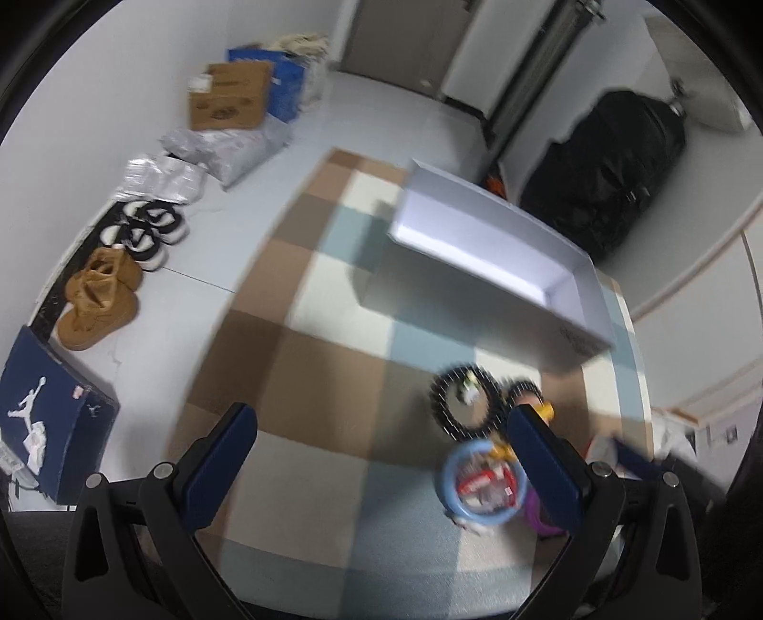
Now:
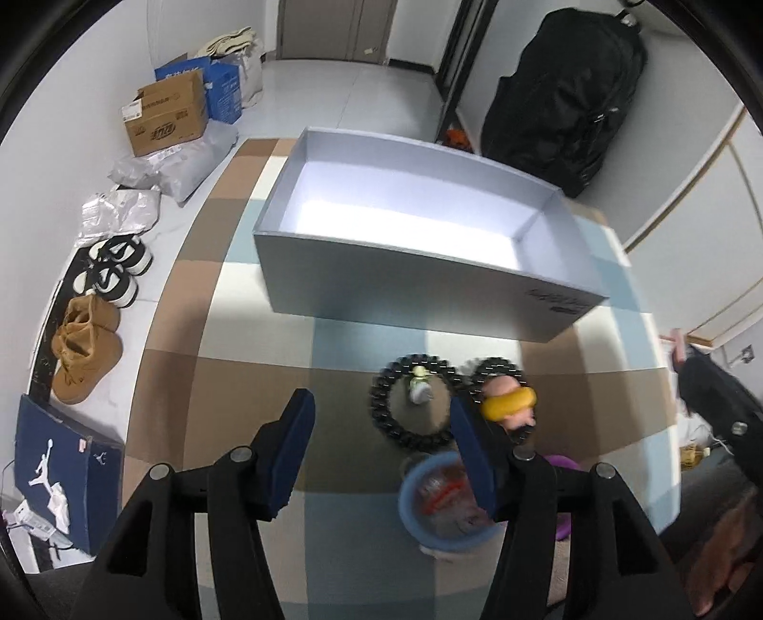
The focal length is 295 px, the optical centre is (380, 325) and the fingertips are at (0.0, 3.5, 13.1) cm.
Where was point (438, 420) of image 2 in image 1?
[477, 419]
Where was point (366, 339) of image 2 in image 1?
[432, 343]
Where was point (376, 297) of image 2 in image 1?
[445, 312]
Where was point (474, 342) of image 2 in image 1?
[509, 364]
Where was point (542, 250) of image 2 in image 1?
[568, 305]
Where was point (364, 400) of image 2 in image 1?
[426, 392]
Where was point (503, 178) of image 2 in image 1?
[551, 242]
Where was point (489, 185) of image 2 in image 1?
[536, 242]
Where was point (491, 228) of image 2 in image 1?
[530, 279]
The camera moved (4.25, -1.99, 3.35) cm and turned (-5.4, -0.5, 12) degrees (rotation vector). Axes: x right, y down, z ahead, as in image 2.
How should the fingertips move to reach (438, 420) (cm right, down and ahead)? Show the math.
Same point in image 1: (477, 419)
Lens distortion: too large to triangulate
Depth by eye ≈ 14.5 cm
Right of the camera ≈ 3.0 cm
Down from the camera ≈ 5.0 cm
From the fingertips = (right, down, depth) - fingertips = (3.0, 5.0, 14.5) - (0.0, 3.5, 13.1) = (3.0, 1.5, 1.4) cm
Is that point where the fingertips would close? maybe
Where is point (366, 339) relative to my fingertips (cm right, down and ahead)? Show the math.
Same point in image 1: (432, 343)
Lens distortion: small
Without the rotation = (432, 343) rotated by (5.4, 0.5, -12) degrees = (434, 304)
Disparity in x = 434 - 366 = 68 px
Pixels from centre = 434 - 380 = 54 px
Depth = (focal length * move right - pixels from centre * move ahead) / disparity = (295 * 4.25 - 54 * 3.35) / 68 = (1253.75 - 180.9) / 68 = 1072.85 / 68 = 15.8 cm
Right of the camera = (x - centre x) * depth / focal length = (366 - 380) * 15.8 / 295 = -0.7 cm
Down from the camera = (y - centre y) * depth / focal length = (339 - 325) * 15.8 / 295 = 0.7 cm
From the fingertips = (right, down, depth) - fingertips = (-0.7, 0.7, 15.8) - (0.0, 3.5, 13.1) = (-0.7, -2.8, 2.7) cm
Is that point where the fingertips would close? no
